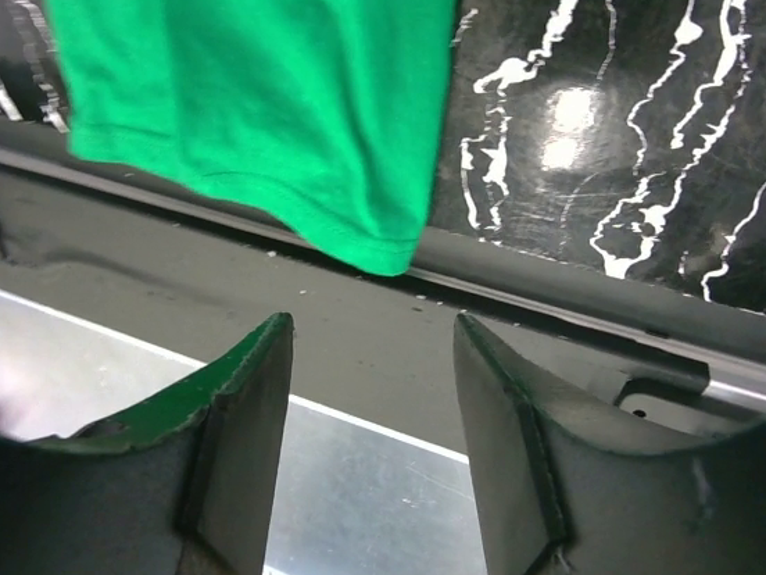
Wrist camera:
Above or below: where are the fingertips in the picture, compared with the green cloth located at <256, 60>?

The fingertips appear below the green cloth located at <256, 60> in the picture.

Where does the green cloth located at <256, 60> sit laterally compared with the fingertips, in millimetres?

Roughly 45 mm left for the green cloth located at <256, 60>.

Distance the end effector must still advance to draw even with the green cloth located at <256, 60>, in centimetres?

Something like 11 cm.

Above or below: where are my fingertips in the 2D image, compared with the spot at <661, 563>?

In the 2D image, the fingertips are above the spot at <661, 563>.

